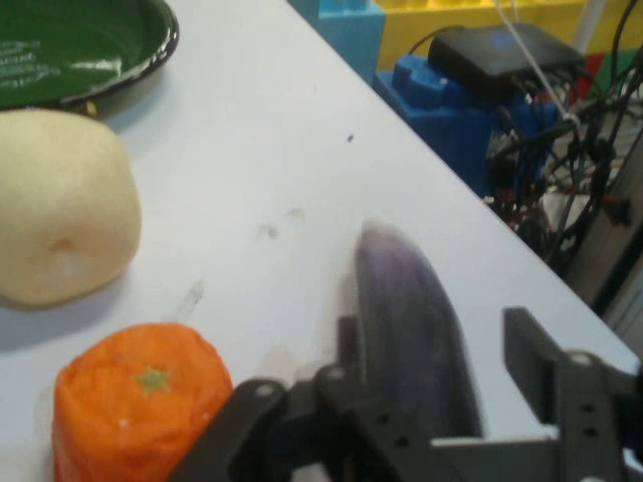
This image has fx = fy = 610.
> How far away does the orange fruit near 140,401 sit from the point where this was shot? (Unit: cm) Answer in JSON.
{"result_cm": 16.6}
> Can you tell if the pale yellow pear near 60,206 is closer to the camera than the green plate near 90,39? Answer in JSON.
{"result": true}
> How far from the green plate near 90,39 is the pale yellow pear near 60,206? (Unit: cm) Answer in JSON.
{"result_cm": 25.2}
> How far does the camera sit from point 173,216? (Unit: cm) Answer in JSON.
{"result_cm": 30.0}
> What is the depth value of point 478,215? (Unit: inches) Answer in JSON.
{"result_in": 13.1}
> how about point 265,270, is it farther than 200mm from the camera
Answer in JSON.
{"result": true}
